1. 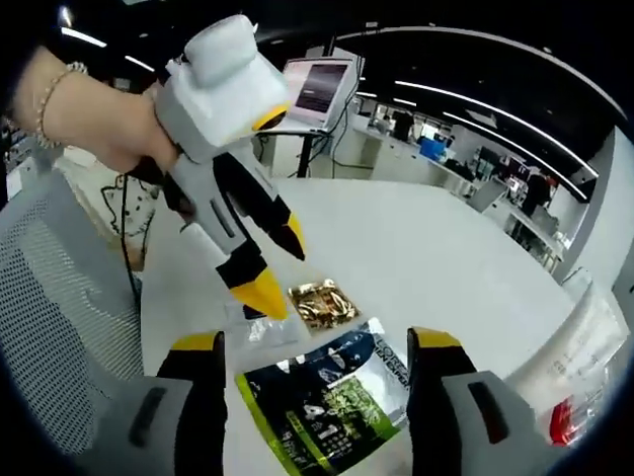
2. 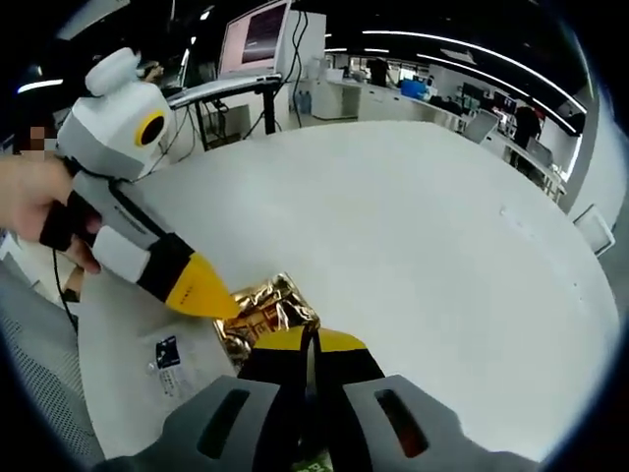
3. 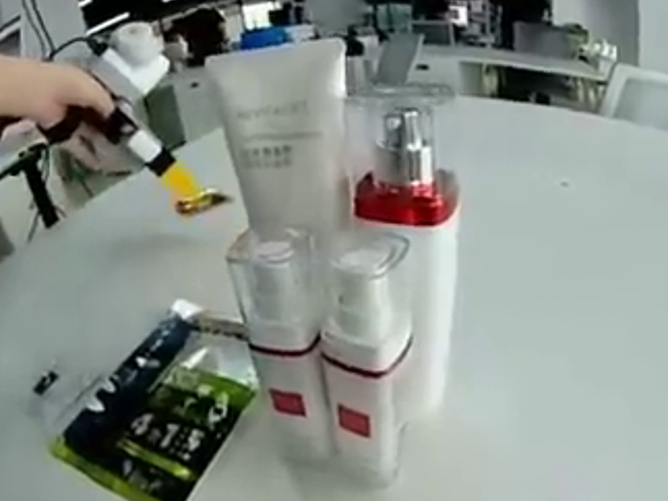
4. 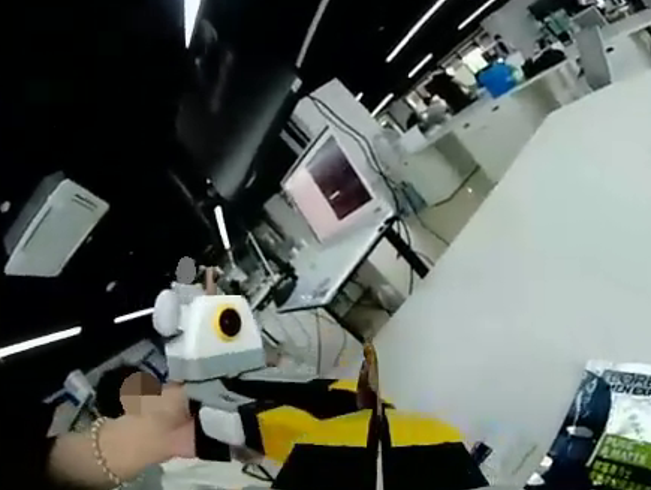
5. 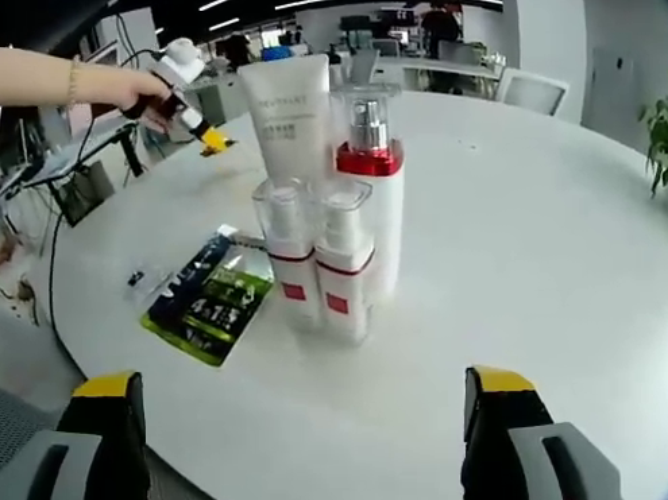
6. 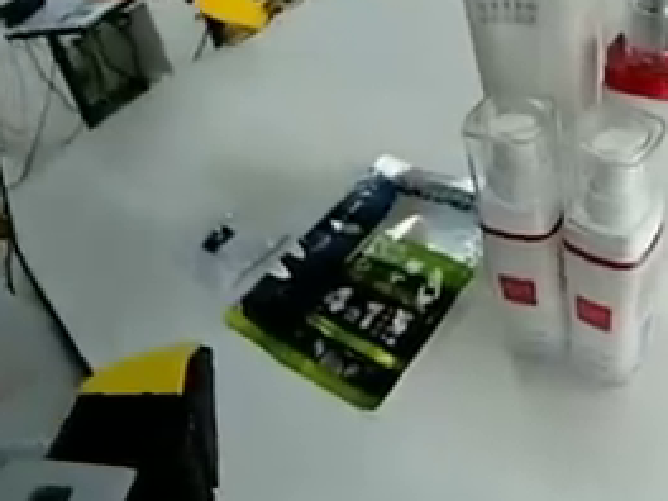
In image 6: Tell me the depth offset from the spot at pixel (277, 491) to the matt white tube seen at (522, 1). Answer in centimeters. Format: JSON {"value_cm": -6.0}
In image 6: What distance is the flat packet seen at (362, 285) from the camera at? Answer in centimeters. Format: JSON {"value_cm": 29.4}
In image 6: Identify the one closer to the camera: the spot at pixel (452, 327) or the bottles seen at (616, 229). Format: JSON {"value": "bottles seen at (616, 229)"}
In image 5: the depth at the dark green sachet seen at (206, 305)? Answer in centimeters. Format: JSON {"value_cm": 24.4}
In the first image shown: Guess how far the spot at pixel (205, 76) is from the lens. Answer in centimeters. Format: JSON {"value_cm": 7.3}
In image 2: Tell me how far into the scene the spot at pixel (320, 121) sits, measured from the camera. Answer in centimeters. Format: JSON {"value_cm": 305.6}
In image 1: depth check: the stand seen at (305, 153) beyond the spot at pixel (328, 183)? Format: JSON {"value": true}
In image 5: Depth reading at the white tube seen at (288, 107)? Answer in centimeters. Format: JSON {"value_cm": 15.9}
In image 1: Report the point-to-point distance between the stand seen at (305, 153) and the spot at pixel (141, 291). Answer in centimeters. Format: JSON {"value_cm": 71.3}
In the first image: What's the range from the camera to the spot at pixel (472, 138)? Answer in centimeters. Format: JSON {"value_cm": 381.1}
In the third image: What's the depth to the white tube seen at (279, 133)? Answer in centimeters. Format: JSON {"value_cm": 17.7}
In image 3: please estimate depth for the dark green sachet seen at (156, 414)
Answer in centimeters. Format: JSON {"value_cm": 23.8}
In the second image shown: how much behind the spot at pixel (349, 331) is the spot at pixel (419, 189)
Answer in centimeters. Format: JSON {"value_cm": 13.6}
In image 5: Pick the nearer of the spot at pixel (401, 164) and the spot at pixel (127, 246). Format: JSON {"value": "spot at pixel (401, 164)"}
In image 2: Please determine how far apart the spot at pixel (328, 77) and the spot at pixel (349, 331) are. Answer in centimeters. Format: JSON {"value_cm": 365.8}
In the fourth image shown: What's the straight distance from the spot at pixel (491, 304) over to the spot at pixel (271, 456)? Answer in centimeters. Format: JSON {"value_cm": 34.9}
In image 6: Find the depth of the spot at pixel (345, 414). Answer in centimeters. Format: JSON {"value_cm": 24.3}
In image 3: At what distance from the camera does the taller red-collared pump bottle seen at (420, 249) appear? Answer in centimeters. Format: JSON {"value_cm": 16.5}
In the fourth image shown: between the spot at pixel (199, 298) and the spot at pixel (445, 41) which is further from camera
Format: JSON {"value": "spot at pixel (445, 41)"}
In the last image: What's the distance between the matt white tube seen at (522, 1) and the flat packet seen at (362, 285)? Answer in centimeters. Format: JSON {"value_cm": 17.4}
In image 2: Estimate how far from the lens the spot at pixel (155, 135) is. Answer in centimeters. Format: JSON {"value_cm": 10.1}
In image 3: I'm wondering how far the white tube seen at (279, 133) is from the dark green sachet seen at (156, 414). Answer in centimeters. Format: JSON {"value_cm": 18.2}
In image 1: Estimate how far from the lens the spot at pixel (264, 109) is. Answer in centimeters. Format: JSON {"value_cm": 9.9}
